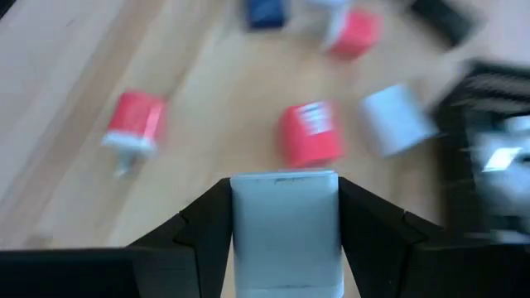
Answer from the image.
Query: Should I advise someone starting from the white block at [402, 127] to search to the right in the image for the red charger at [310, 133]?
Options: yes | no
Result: no
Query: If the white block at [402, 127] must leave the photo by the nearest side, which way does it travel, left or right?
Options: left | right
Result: right
